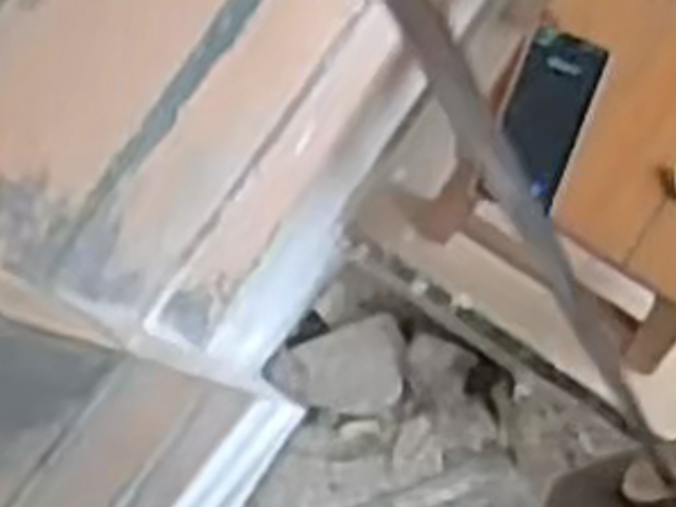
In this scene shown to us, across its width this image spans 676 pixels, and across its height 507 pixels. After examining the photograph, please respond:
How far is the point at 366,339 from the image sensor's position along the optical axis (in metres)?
2.10

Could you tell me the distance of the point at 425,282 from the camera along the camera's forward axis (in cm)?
193.3

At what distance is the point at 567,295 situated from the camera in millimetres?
1768

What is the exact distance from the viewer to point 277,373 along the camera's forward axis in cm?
210.4

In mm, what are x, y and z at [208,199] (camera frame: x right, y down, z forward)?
(-95, -40, 1276)

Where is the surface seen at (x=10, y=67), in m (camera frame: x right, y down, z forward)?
(-0.141, -0.080, 0.755)

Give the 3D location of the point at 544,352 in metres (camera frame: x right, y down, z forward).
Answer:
(0.226, 0.109, 1.848)

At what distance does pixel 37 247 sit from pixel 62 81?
15.4cm

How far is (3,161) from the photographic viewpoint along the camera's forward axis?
2.727 feet

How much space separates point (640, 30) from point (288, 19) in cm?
43.0

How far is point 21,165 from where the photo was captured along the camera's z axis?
865 millimetres

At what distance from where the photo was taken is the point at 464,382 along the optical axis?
2093 millimetres

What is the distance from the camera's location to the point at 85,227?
1.03m

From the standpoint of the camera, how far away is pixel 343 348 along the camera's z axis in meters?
2.10
